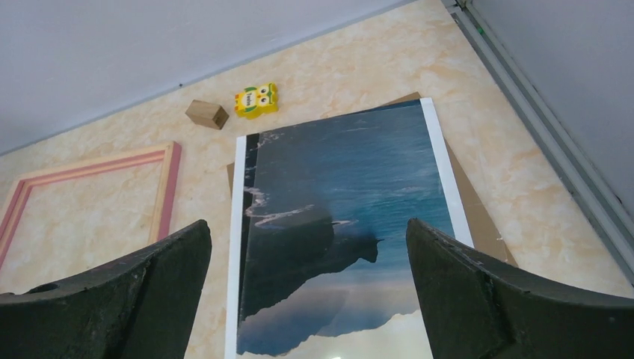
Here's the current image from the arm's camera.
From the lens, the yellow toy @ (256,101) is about 51.7 cm away.
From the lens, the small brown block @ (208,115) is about 51.9 cm away.
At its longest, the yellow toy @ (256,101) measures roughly 7.2 cm.
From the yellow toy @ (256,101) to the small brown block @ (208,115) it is 8.2 cm.
